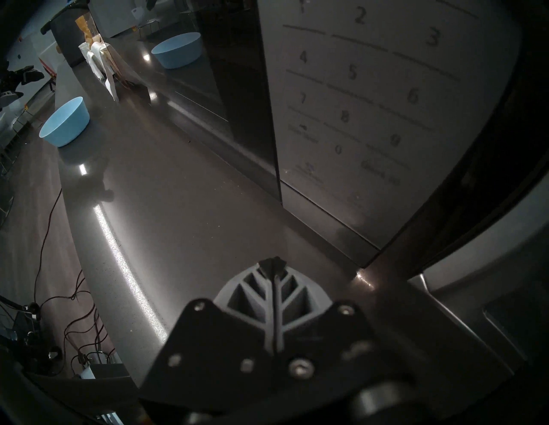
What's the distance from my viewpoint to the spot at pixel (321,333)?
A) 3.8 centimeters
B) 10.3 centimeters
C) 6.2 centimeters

C

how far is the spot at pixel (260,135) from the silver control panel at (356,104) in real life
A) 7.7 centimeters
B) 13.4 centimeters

A

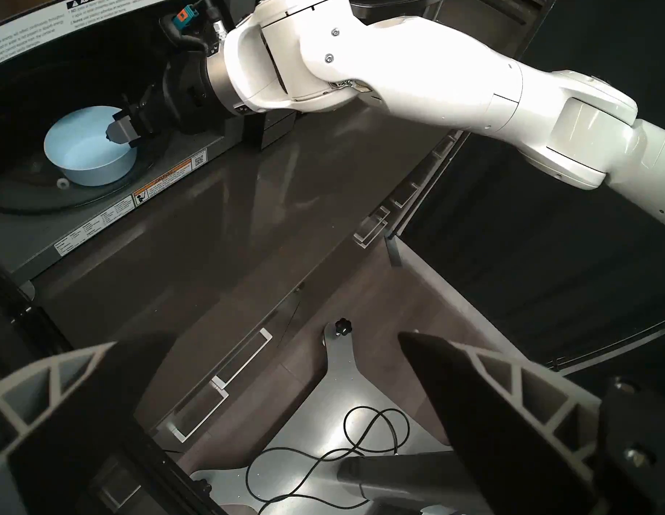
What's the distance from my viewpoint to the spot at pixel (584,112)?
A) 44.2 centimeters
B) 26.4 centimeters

B

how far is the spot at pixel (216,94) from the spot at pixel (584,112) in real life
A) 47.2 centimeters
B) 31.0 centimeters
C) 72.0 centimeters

B

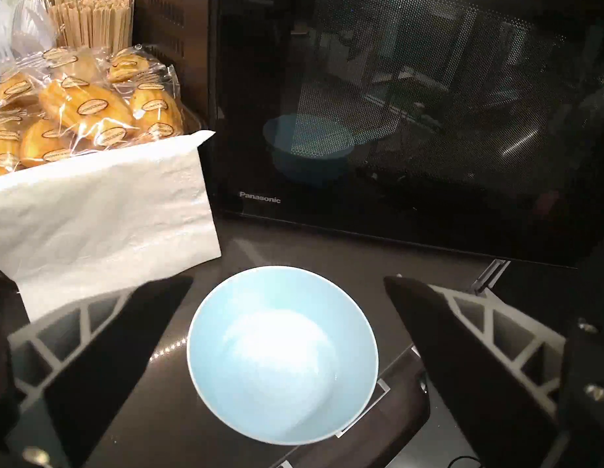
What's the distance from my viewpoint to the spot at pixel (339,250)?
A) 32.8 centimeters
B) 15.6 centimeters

A

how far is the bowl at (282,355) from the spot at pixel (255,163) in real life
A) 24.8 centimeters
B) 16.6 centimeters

B

